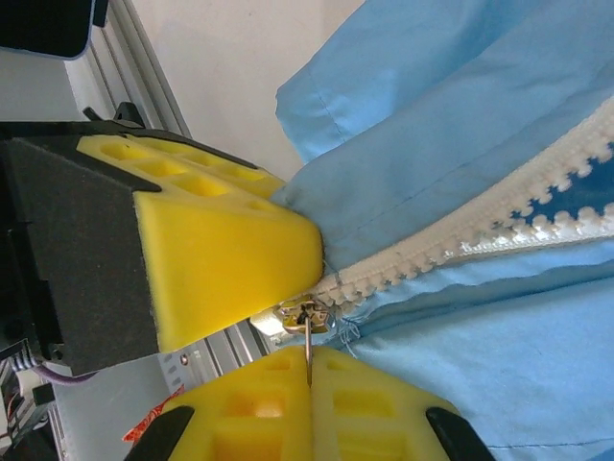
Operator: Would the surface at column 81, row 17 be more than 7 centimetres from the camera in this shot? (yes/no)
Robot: yes
